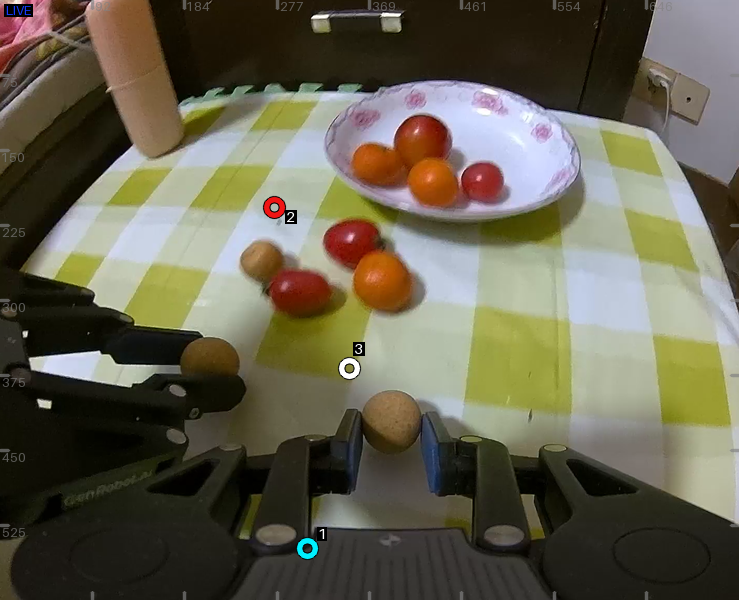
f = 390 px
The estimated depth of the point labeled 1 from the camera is 5.3 cm.
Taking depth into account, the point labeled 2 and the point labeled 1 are 25.5 cm apart.
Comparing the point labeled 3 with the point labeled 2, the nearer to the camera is the point labeled 3.
